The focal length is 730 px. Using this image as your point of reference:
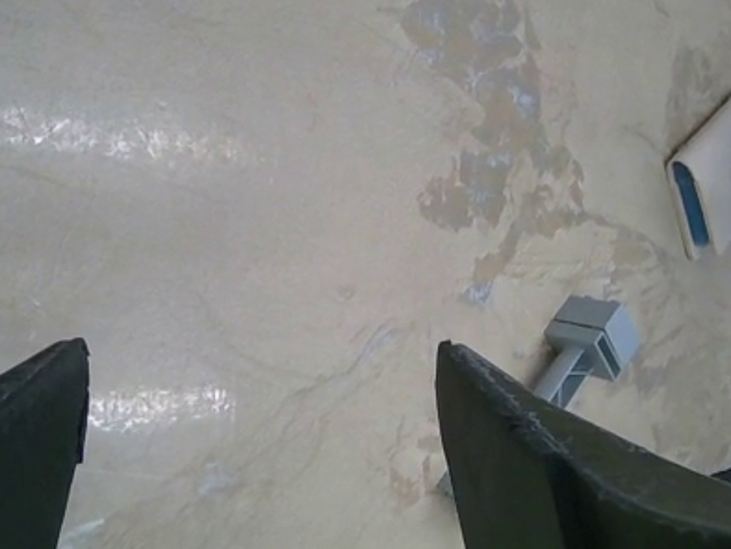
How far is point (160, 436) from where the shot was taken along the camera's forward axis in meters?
0.270

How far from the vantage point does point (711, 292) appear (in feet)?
1.723

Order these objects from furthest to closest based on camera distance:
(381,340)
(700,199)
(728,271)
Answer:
(728,271) → (700,199) → (381,340)

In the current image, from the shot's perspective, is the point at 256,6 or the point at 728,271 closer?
the point at 256,6

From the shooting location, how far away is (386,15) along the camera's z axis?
314 millimetres

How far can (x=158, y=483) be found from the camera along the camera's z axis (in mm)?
272

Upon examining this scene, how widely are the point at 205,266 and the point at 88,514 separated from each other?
0.099 metres

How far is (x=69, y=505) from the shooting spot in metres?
0.250

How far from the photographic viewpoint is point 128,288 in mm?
255

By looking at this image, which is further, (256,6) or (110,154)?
(256,6)

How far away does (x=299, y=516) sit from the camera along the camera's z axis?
0.317 m

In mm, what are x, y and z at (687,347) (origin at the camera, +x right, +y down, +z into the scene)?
(217, 49, 513)

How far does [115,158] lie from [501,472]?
0.189m

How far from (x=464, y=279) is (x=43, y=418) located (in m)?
0.271

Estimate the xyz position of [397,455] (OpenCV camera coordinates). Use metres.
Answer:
(0.015, 0.085, 0.351)

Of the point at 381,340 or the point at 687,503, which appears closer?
the point at 687,503

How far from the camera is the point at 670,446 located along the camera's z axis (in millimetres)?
514

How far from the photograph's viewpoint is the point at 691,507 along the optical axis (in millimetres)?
69

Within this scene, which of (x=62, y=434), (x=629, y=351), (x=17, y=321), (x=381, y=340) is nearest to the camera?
(x=62, y=434)

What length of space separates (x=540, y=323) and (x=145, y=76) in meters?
0.254

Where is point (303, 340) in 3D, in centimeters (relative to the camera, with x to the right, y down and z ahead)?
(-2.7, 2.8, 30.7)

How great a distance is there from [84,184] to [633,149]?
0.333 m

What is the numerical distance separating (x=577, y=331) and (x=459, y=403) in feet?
0.945
